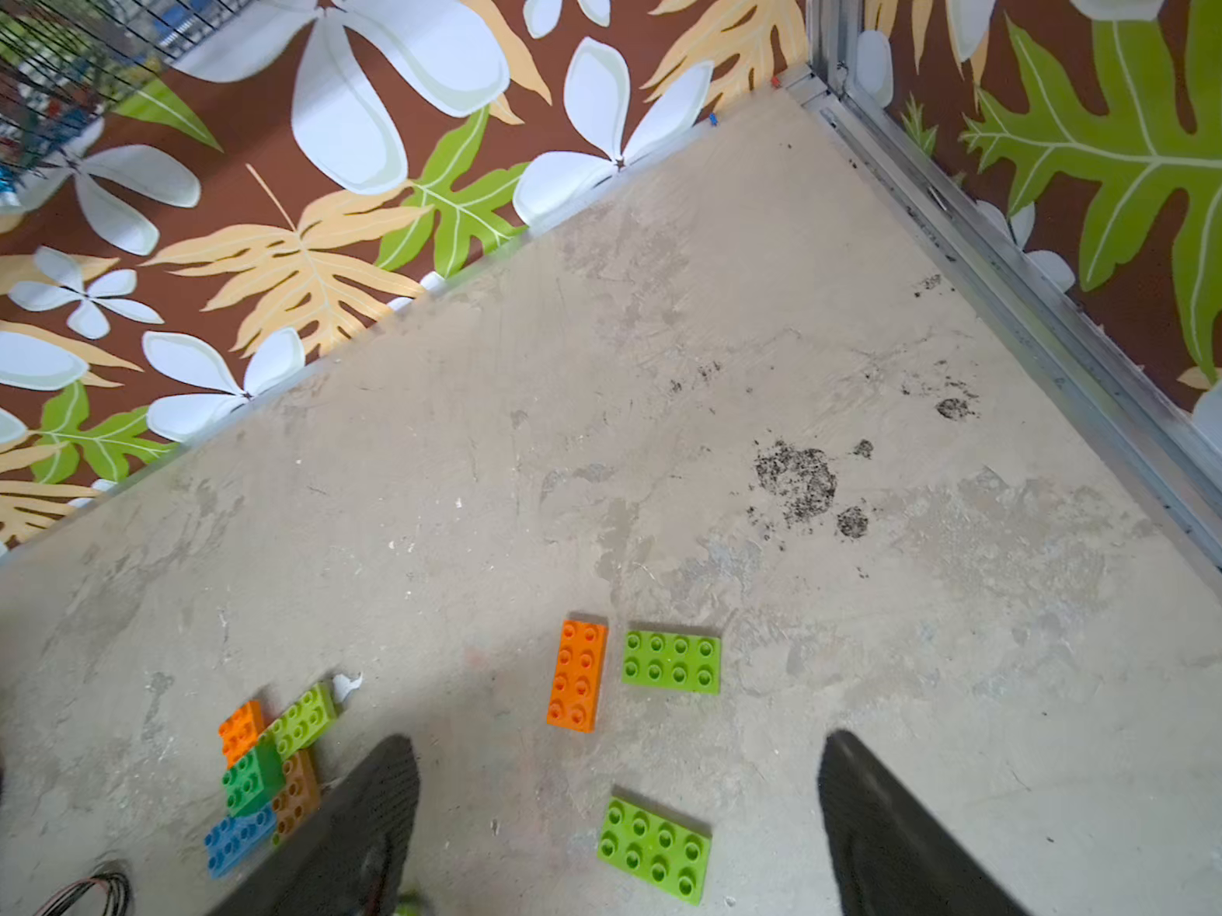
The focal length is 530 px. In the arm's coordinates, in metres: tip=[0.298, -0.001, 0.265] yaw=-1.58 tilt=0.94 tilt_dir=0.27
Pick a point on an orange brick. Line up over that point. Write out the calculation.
Orange brick: pixel (578, 677)
Where the gripper would land: (763, 734)
Gap right in the picture ≈ -0.117 m
Gap up in the picture ≈ 0.030 m
Picture right, in the arm's axes = (cos(yaw), sin(yaw)) = (cos(-1.58), sin(-1.58)) = (-0.009, -1.000)
Picture up, in the arm's axes = (-sin(yaw), cos(yaw)) = (1.000, -0.009)
Move = gap right · picture right + gap up · picture up = -0.117 · (-0.009, -1.000) + 0.030 · (1.000, -0.009) = (0.031, 0.117) m
New position = tip + move = (0.298, -0.001) + (0.031, 0.117) = (0.329, 0.116) m
Length of the move = √(0.031² + 0.117²) = 0.121 m
Lined up before moving (within 0.02 m)? 0.121 ≥ 0.02, so no
